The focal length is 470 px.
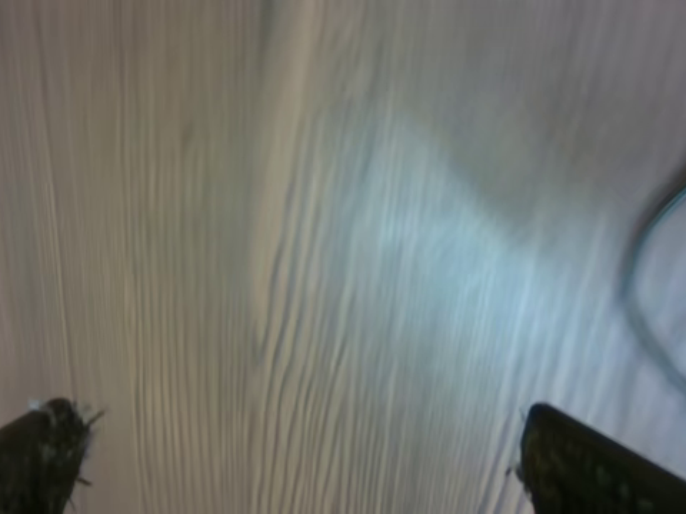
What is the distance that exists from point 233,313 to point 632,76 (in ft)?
0.85

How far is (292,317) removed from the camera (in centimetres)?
30.5

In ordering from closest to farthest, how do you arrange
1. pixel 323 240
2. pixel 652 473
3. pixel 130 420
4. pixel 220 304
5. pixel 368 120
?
pixel 652 473 < pixel 368 120 < pixel 323 240 < pixel 220 304 < pixel 130 420

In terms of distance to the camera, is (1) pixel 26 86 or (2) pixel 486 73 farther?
(1) pixel 26 86

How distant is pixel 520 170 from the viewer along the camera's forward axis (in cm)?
23.1

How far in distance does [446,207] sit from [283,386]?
0.550 ft

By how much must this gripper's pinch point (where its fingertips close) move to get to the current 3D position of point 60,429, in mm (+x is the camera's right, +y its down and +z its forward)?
(-44, -3, -14)

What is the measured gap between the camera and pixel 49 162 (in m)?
0.36

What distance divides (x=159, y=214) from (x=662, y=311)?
0.999 feet

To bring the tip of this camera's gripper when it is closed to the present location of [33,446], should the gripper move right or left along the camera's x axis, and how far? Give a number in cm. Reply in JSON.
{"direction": "left", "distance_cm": 4.3}

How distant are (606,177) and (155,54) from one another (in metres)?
0.27

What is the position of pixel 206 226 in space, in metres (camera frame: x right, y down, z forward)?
(-0.094, -0.021, 0.314)

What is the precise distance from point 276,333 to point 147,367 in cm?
13.8

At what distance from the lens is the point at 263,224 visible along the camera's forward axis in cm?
29.6

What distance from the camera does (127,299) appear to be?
1.193ft

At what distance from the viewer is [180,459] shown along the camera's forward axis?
15.16 inches

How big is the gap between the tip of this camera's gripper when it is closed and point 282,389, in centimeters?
23.9

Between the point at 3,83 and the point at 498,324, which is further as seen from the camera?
the point at 3,83

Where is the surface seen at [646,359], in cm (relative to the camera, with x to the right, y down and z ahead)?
(14.4, 4.9, 23.1)

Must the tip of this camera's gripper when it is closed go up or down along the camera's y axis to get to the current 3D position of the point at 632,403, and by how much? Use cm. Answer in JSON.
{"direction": "down", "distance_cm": 3.8}

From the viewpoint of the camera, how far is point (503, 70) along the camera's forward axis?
223 millimetres

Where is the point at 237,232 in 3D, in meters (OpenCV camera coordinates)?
(-0.070, -0.017, 0.305)

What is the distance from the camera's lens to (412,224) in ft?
0.85

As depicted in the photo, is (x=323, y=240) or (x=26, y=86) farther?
(x=26, y=86)

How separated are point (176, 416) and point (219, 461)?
0.05 m

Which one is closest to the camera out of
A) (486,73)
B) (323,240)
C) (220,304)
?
(486,73)

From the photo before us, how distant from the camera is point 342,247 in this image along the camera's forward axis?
27.8 cm
